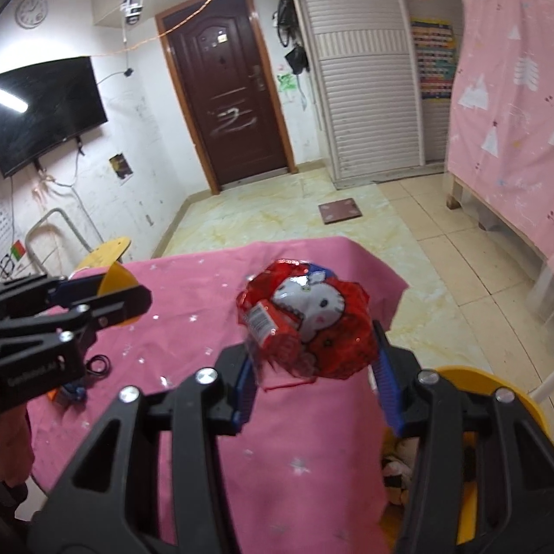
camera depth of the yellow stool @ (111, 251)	0.902 m
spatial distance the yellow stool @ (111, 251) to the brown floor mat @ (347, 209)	1.441 m
